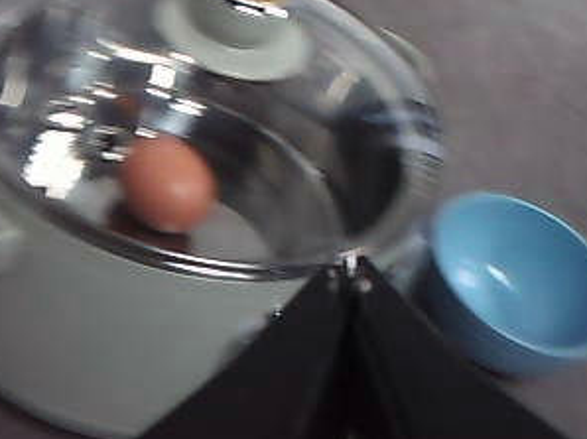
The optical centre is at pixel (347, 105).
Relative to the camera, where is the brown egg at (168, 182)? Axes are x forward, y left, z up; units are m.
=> (0.467, 0.094, -0.040)
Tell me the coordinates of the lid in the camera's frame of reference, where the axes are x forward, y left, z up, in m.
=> (0.477, 0.135, 0.032)
